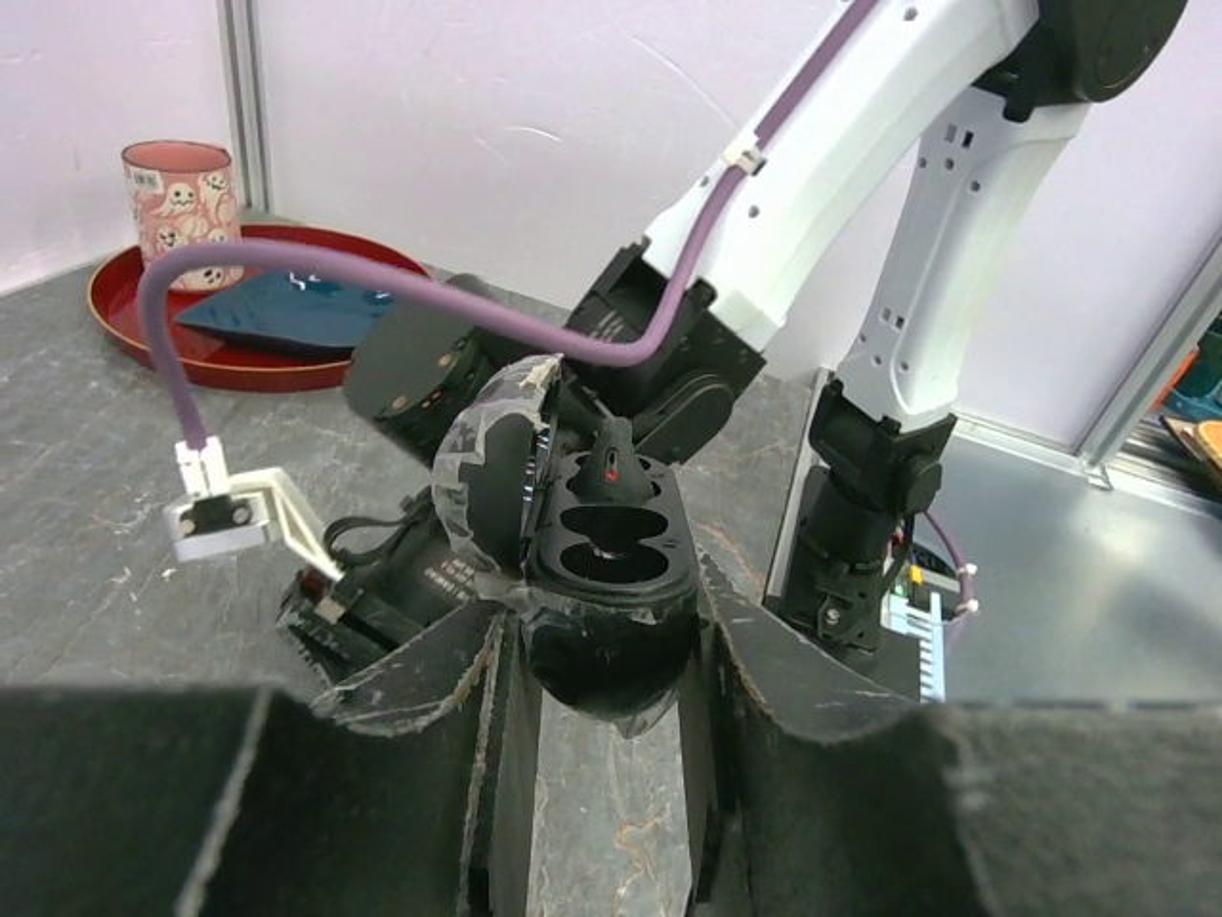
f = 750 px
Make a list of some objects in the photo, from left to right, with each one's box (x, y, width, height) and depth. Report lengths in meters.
1. red round tray: [88, 224, 340, 168]; 0.619 m
2. dark blue plate: [174, 273, 221, 82]; 0.660 m

